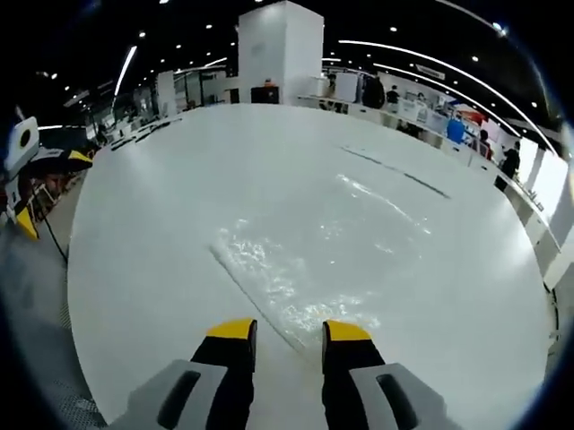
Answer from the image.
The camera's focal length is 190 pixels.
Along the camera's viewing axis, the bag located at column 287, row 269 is 6.5 in out.
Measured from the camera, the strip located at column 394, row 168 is 13.8 in away.
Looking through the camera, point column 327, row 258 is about 6.9 in away.
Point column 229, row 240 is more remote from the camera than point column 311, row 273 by 1.0 in.
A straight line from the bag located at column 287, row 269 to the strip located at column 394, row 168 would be 13.4 in long.
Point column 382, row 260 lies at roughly 6.8 in from the camera.
